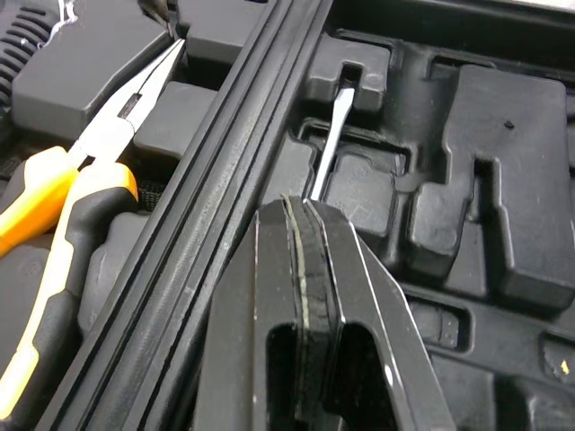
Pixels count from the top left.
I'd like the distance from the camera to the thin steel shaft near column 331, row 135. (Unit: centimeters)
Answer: about 12.3 cm
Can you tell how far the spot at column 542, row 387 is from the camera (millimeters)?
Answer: about 87 mm
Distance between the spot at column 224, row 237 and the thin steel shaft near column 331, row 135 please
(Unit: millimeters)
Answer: about 54 mm
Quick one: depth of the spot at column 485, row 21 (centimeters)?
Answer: about 14.7 cm
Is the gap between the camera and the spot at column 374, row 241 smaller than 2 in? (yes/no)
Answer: no
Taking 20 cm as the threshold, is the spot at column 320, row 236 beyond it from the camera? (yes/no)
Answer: no
